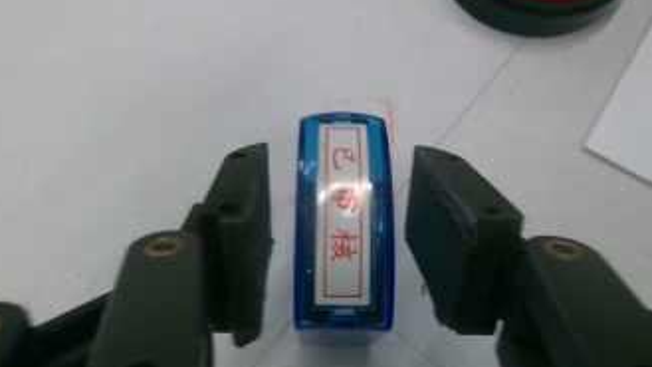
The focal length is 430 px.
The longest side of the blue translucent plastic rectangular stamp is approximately 5.0 centimetres.
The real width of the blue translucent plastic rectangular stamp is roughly 2.1 centimetres.
